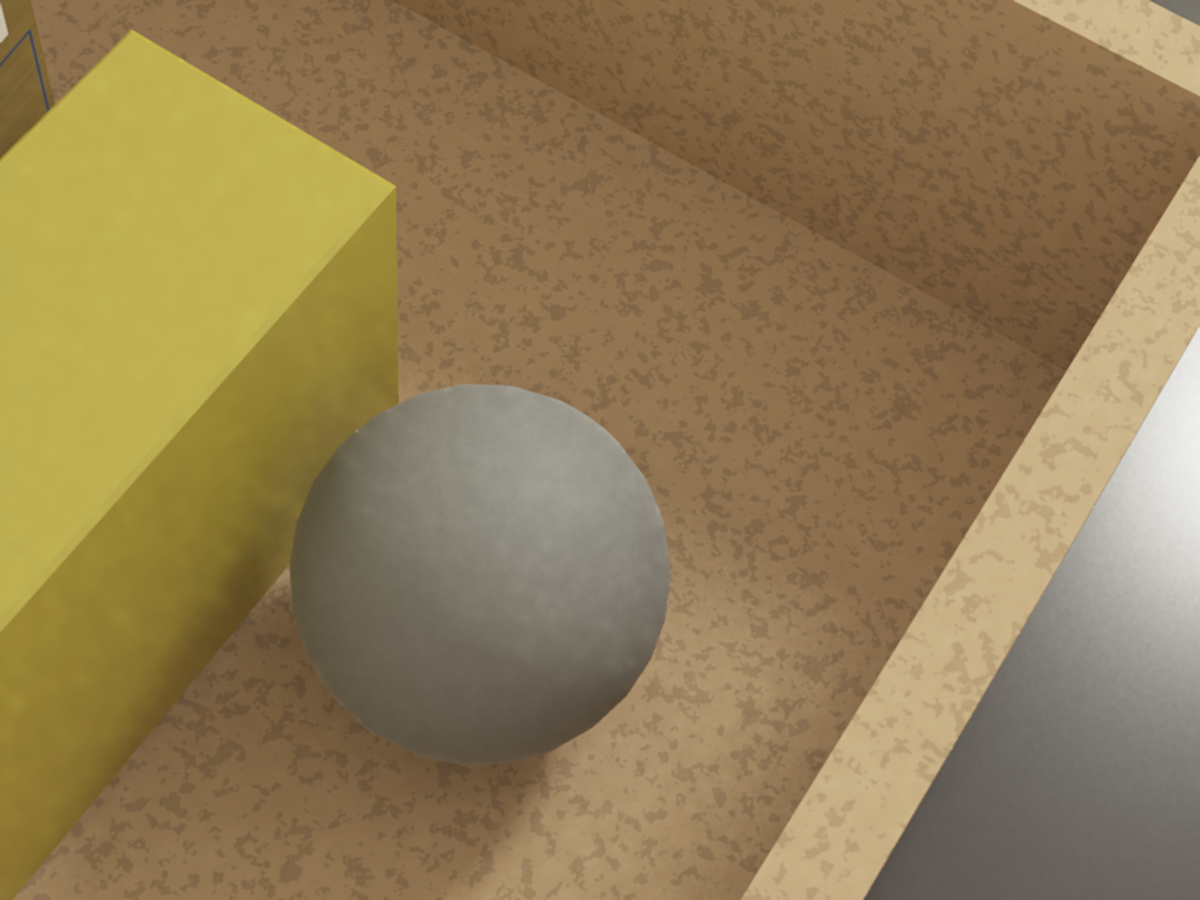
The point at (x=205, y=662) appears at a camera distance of 0.32 metres.
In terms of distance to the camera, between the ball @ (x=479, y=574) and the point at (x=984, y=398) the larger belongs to the point at (x=984, y=398).
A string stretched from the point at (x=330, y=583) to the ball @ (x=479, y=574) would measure 0.02 metres.
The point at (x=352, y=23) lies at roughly 0.39 metres from the camera.
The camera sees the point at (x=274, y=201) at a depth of 0.29 metres.
